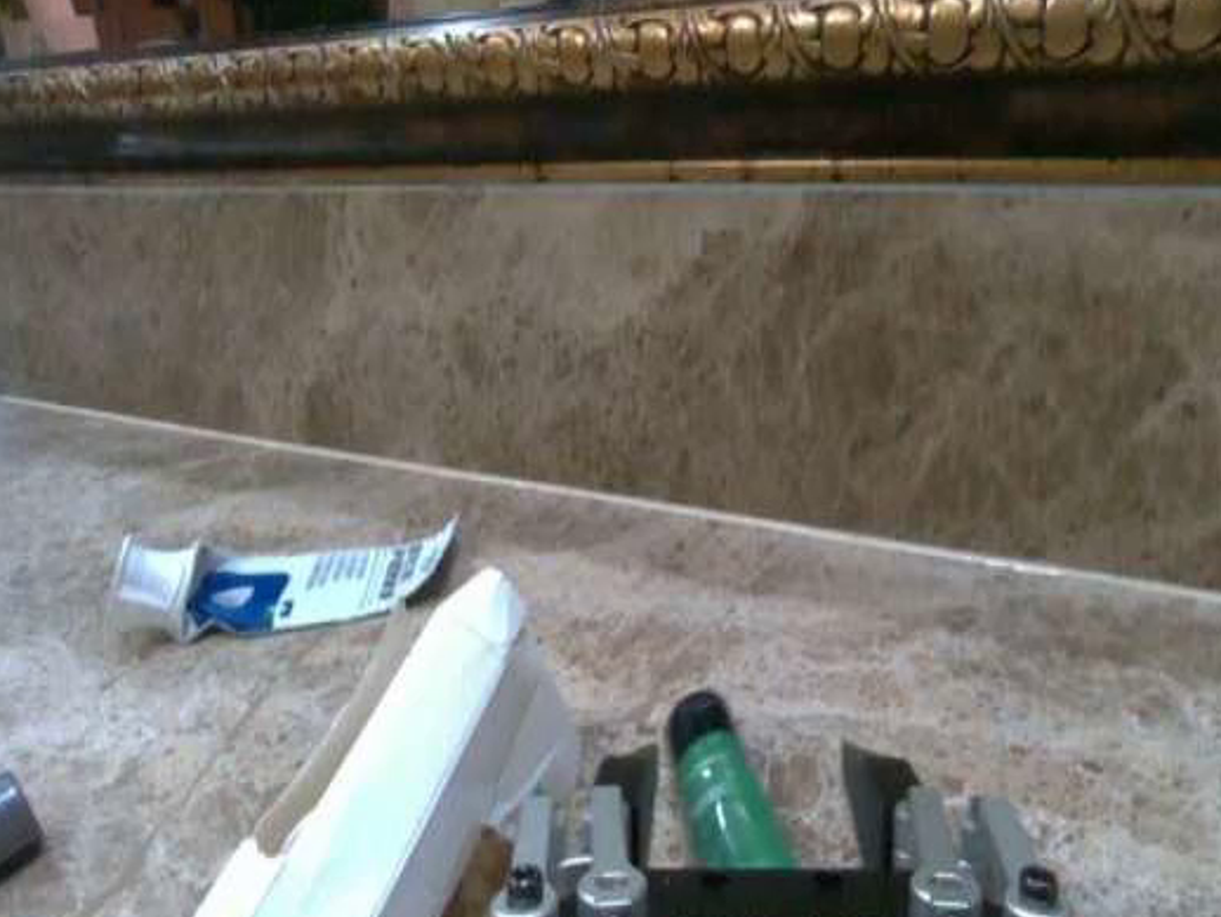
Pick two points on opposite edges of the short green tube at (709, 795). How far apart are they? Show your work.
Real size ≈ 2.5 cm
Opposite edges: (682, 809), (756, 774)
Apparent size = √((756 − 682)² + (809 − 774)²) = 82 px
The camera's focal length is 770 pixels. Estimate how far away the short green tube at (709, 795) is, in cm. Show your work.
Distance = focal length × real size / apparent size = 770 × 2.5 / 82 = 23.5 cm
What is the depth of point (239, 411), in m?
0.51
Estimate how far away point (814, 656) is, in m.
0.31
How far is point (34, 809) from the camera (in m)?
0.28
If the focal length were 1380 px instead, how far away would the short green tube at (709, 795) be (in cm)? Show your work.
Distance = focal length × real size / apparent size = 1380 × 2.5 / 82 = 42.1 cm
